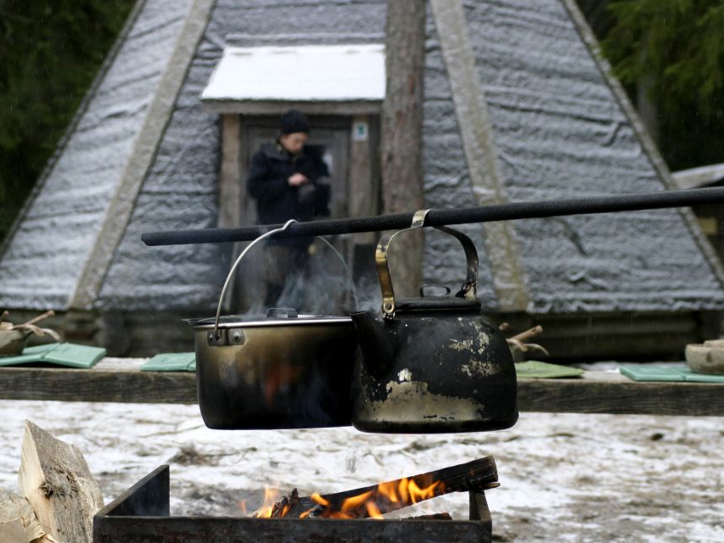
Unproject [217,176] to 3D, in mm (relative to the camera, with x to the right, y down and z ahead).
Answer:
(-1212, -802, 8115)

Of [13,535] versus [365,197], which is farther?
[365,197]

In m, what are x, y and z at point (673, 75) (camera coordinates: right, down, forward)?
(3.91, -2.45, 12.21)

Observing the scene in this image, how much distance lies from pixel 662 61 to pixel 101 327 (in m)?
7.40

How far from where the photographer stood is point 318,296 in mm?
7691

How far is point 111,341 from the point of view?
7.89 meters

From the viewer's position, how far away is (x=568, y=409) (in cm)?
376

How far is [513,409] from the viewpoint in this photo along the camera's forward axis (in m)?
2.21

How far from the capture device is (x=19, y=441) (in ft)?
17.7

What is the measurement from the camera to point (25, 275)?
28.6ft

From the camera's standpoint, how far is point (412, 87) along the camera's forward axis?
24.3 feet

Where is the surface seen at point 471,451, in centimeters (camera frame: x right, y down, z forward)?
(59, 97, 520)

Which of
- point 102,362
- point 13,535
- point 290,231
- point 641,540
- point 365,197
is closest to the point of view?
point 290,231

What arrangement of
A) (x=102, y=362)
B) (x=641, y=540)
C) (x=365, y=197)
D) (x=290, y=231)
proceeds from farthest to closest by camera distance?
(x=365, y=197) → (x=102, y=362) → (x=641, y=540) → (x=290, y=231)

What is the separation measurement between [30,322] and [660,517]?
286 cm

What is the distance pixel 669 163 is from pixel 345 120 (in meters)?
13.4

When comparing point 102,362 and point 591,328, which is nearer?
point 102,362

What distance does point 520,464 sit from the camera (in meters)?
4.98

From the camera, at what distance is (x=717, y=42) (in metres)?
10.1

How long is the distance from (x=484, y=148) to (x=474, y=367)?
5968mm

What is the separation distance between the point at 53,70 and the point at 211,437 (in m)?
8.45

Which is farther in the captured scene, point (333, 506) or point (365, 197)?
point (365, 197)

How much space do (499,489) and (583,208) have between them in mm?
2568
